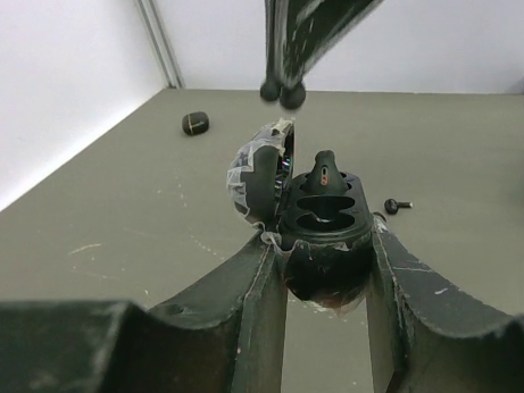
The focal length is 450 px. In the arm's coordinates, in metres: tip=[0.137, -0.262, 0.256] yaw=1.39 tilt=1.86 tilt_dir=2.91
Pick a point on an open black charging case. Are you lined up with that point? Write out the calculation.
Open black charging case: pixel (323, 218)
Where the gripper would land, going straight down: (327, 226)
Offset right in the picture ≈ 0.002 m
Offset up in the picture ≈ -0.019 m
Picture right, in the arm's axes = (cos(yaw), sin(yaw)) = (cos(1.39), sin(1.39)) = (0.180, 0.984)
Picture up, in the arm's axes = (-sin(yaw), cos(yaw)) = (-0.984, 0.180)
Move = offset right · picture right + offset up · picture up = 0.002 · (0.180, 0.984) + (-0.019) · (-0.984, 0.180) = (0.019, -0.001) m
Goal = tip + move = (0.137, -0.262) + (0.019, -0.001) = (0.156, -0.263) m
Length of the move = √(0.019² + (-0.001)²) = 0.019 m
Lined up (within 0.02 m)? 0.019 < 0.02, so yes
